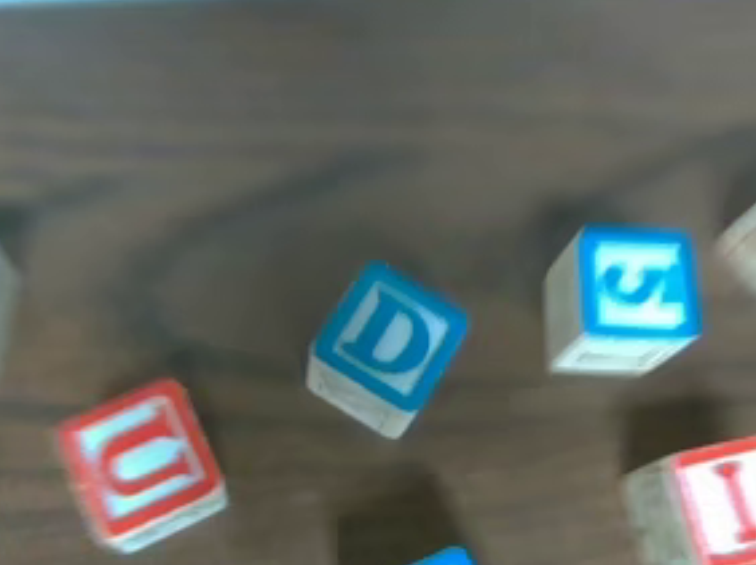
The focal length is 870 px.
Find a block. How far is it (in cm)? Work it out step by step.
Location: (387, 341)
Opposite edges: (347, 413), (418, 288)
Apparent size = √((418 - 347)² + (413 - 288)²) = 144 px
True size ≈ 3.8 cm
Distance from the camera = focal length · true size / apparent size = 870 · 3.8 / 144 = 23.0 cm
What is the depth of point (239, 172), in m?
0.252
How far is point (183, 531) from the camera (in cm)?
22.2
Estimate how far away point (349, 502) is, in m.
0.227
